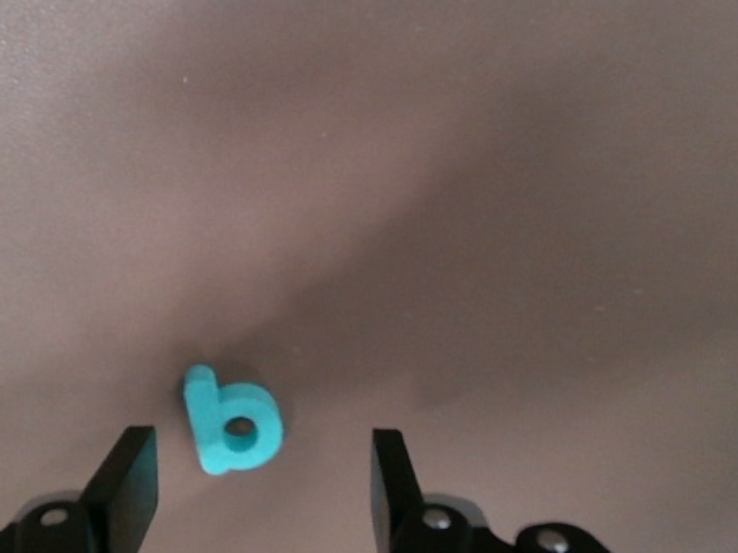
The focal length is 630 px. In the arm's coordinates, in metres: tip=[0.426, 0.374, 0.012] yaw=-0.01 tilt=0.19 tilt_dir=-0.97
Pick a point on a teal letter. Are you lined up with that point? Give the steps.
Teal letter: at (213, 407)
Where the gripper would land: (264, 430)
Offset right in the picture ≈ -0.014 m
Offset up in the picture ≈ 0.009 m
Picture right, in the arm's axes = (cos(yaw), sin(yaw)) = (cos(-0.01), sin(-0.01)) = (1.000, -0.010)
Picture up, in the arm's axes = (-sin(yaw), cos(yaw)) = (0.010, 1.000)
Move = offset right · picture right + offset up · picture up = -0.014 · (1.000, -0.010) + 0.009 · (0.010, 1.000) = (-0.014, 0.009) m
New position = tip + move = (0.426, 0.374) + (-0.014, 0.009) = (0.412, 0.383) m
Distance to move = √((-0.014)² + 0.009²) = 0.017 m
Lined up (within 0.02 m)? 0.017 < 0.02, so yes
